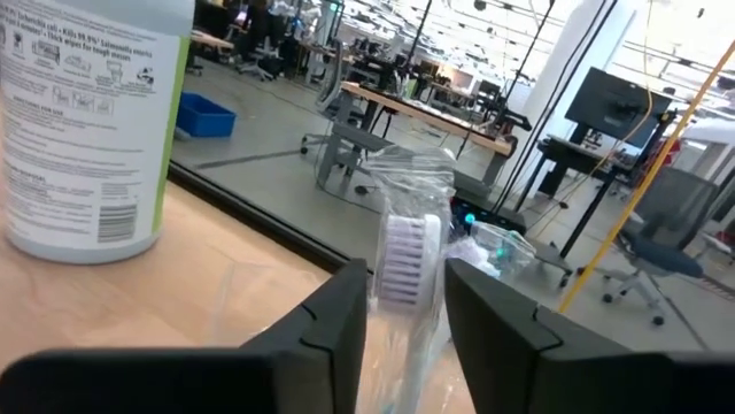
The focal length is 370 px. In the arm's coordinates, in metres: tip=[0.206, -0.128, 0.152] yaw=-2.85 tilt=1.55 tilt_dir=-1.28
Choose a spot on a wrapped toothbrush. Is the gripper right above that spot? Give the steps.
Wrapped toothbrush: at (409, 259)
Where the gripper would land: (403, 275)
Error right in the picture ≈ 0.001 m
Error up in the picture ≈ 0.004 m
Picture right, in the arm's axes = (cos(yaw), sin(yaw)) = (cos(-2.85), sin(-2.85)) = (-0.958, -0.287)
Picture up, in the arm's axes = (-sin(yaw), cos(yaw)) = (0.287, -0.958)
Move = error right × picture right + error up × picture up = 0.001 × (-0.958, -0.287) + 0.004 × (0.287, -0.958) = (0.000, -0.004) m
Goal = tip + move = (0.206, -0.128) + (0.000, -0.004) = (0.206, -0.132) m
Distance to move = √(0.000² + (-0.004)²) = 0.004 m
Lined up (within 0.02 m)? 0.004 < 0.02, so yes
